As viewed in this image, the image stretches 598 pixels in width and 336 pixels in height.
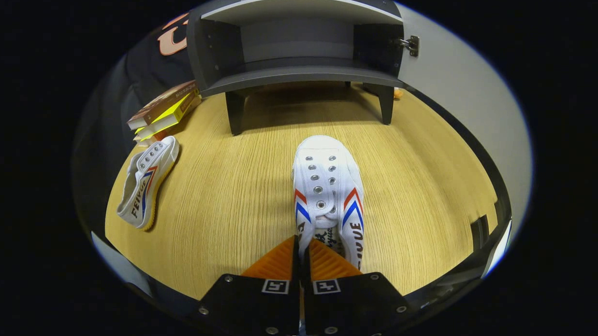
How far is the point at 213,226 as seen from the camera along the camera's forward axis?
18.0cm

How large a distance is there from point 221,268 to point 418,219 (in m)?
0.275

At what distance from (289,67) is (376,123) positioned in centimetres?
22.4

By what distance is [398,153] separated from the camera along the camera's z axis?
248 millimetres

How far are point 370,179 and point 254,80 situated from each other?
0.241 metres

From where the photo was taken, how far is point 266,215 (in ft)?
0.628

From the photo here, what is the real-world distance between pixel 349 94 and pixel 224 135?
14.55 inches

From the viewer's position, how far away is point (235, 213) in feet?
0.635

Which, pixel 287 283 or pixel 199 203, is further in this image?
pixel 199 203

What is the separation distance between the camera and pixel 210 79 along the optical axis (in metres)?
0.189

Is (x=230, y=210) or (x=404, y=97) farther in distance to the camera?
(x=404, y=97)

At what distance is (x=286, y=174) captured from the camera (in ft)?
0.764

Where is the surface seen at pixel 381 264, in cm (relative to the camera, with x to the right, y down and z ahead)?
(9.6, 13.0, 13.4)

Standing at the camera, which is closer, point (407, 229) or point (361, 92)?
point (407, 229)

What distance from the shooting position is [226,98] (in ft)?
0.778

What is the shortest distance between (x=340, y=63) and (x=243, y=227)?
1.280ft

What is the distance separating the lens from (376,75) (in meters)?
0.204

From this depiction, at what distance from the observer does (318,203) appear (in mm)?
134

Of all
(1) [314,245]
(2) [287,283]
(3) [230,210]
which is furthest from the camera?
(3) [230,210]

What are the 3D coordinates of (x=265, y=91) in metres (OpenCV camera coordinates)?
(-0.105, -0.273, 0.435)

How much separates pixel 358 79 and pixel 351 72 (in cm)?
2.3

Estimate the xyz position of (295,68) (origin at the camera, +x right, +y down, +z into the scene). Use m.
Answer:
(-0.007, -0.198, 0.222)

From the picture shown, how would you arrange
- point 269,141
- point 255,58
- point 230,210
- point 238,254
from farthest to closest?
point 255,58 > point 269,141 > point 230,210 > point 238,254
